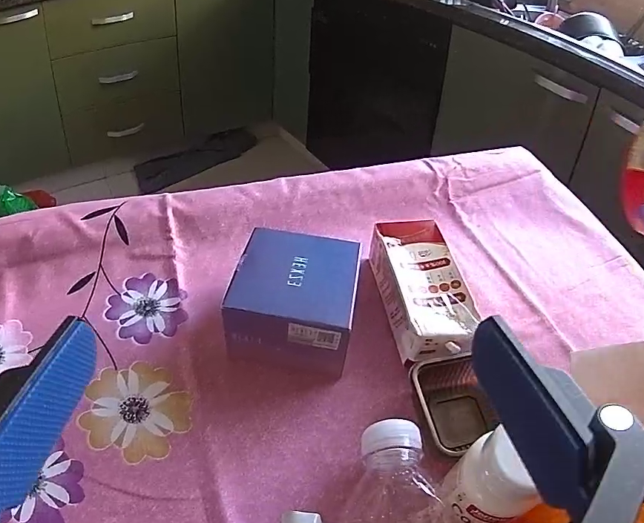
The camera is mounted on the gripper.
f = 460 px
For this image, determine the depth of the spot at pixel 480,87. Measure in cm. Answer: 94.9
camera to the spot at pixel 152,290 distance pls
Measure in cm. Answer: 33.6
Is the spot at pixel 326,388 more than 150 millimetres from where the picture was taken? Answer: yes
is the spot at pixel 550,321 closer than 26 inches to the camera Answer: yes
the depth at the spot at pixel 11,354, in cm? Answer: 27.2
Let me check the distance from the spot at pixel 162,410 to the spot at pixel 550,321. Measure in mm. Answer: 296
